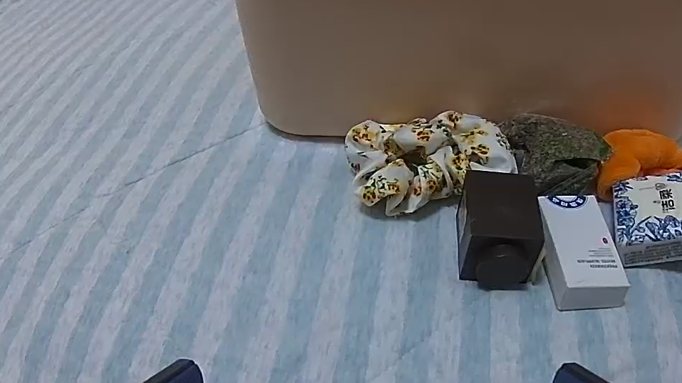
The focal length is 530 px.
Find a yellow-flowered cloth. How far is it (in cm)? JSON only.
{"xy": [412, 164], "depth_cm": 26.7}
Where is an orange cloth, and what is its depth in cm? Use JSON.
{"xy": [638, 151], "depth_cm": 26.1}
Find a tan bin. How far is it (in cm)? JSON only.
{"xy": [397, 6], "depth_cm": 23.9}
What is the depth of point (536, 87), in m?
0.27
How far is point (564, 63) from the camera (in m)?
0.26
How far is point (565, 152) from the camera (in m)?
0.25
